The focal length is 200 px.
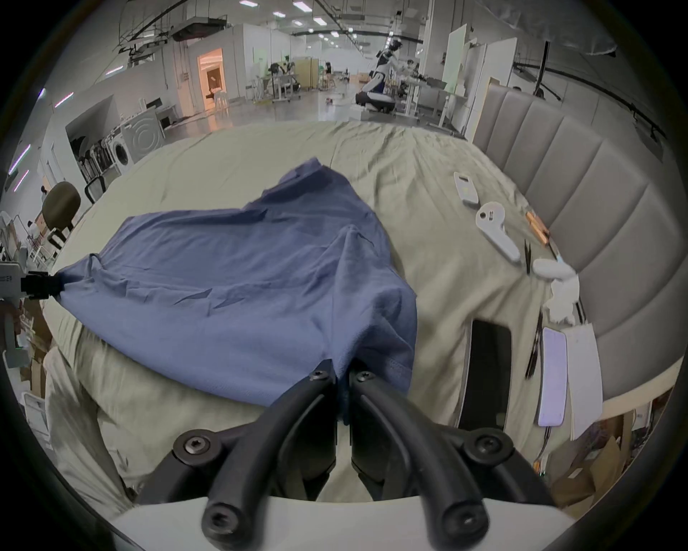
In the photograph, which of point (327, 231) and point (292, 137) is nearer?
point (327, 231)

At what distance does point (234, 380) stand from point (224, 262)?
16.8 cm

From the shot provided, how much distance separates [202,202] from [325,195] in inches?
11.00

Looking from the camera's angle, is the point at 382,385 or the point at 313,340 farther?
the point at 313,340

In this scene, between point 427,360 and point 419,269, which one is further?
point 419,269

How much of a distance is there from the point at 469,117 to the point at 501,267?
332.3 cm

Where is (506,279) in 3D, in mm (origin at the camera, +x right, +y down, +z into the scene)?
(278, 6, 277)

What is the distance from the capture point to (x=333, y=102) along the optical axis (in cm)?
324.6

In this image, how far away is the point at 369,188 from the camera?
0.391m

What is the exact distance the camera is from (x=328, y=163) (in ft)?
1.478

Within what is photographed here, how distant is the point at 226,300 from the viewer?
222 mm

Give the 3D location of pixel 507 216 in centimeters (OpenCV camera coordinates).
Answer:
(39.9, -14.5, 37.9)

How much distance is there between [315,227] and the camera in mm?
304

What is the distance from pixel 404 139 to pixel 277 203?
0.576 m

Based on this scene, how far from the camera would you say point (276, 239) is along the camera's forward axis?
0.288m

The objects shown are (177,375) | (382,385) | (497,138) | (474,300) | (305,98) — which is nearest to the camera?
(382,385)

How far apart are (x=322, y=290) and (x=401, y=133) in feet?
2.492

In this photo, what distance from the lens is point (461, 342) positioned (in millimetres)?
221

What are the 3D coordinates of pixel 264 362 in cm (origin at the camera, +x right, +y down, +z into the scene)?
(-8.0, 8.7, 18.2)

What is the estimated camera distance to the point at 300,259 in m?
0.258

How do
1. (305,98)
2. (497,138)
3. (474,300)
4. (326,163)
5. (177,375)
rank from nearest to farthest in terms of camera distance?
(177,375) → (474,300) → (326,163) → (497,138) → (305,98)

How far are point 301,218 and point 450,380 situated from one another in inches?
12.20

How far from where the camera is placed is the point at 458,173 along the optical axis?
1.530ft
